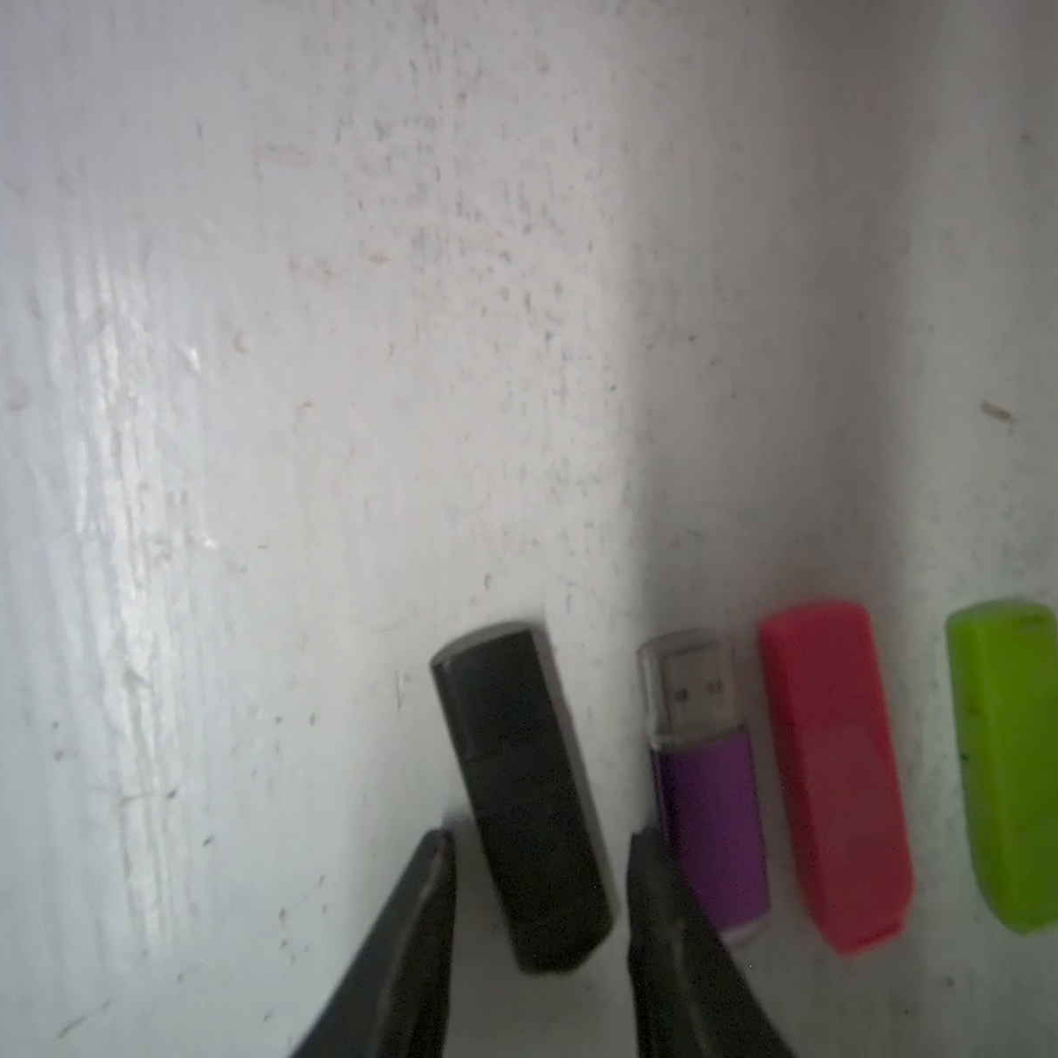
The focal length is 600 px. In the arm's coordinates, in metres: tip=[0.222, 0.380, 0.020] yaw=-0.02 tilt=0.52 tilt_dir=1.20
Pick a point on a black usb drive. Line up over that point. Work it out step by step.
Black usb drive: pixel (521, 797)
Where the gripper would land: (544, 863)
Error right in the image ≈ -0.003 m
Error up in the image ≈ 0.011 m
Image right, in the arm's axes = (cos(yaw), sin(yaw)) = (cos(-0.02), sin(-0.02)) = (1.000, -0.020)
Image up, in the arm's axes = (-sin(yaw), cos(yaw)) = (0.020, 1.000)
Move = error right × image right + error up × image up = -0.003 × (1.000, -0.020) + 0.011 × (0.020, 1.000) = (-0.003, 0.011) m
New position = tip + move = (0.222, 0.380) + (-0.003, 0.011) = (0.219, 0.391) m
Length of the move = √((-0.003)² + 0.011²) = 0.011 m
Lined up to begin with (within 0.02 m)? 0.011 < 0.02, so yes
